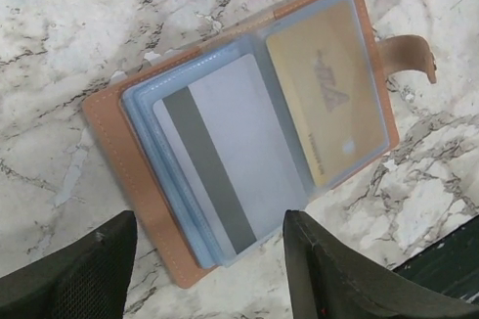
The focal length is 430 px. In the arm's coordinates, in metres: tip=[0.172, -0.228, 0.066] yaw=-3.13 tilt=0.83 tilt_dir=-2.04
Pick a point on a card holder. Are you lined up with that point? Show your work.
Card holder: pixel (256, 117)
Where the gripper would land if it went straight down: (165, 192)
Error right in the picture ≈ 0.044 m
Error up in the picture ≈ 0.031 m
Picture right, in the arm's axes = (cos(yaw), sin(yaw)) = (cos(-3.13), sin(-3.13)) = (-1.000, -0.012)
Picture up, in the arm's axes = (-sin(yaw), cos(yaw)) = (0.012, -1.000)
Move = error right × picture right + error up × picture up = 0.044 × (-1.000, -0.012) + 0.031 × (0.012, -1.000) = (-0.044, -0.032) m
Target = tip + move = (0.172, -0.228) + (-0.044, -0.032) = (0.128, -0.260) m
Distance to move = √((-0.044)² + (-0.032)²) = 0.054 m
Lined up (within 0.02 m)? 0.054 ≥ 0.02, so no
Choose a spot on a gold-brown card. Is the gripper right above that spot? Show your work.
Gold-brown card: pixel (317, 51)
Where the gripper would land if it went straight down: (165, 192)
Error right in the picture ≈ 0.080 m
Error up in the picture ≈ 0.064 m
Picture right, in the arm's axes = (cos(yaw), sin(yaw)) = (cos(-3.13), sin(-3.13)) = (-1.000, -0.012)
Picture up, in the arm's axes = (-sin(yaw), cos(yaw)) = (0.012, -1.000)
Move = error right × picture right + error up × picture up = 0.080 × (-1.000, -0.012) + 0.064 × (0.012, -1.000) = (-0.079, -0.065) m
Target = tip + move = (0.172, -0.228) + (-0.079, -0.065) = (0.093, -0.293) m
Distance to move = √((-0.079)² + (-0.065)²) = 0.102 m
Lined up (within 0.02 m)? 0.102 ≥ 0.02, so no
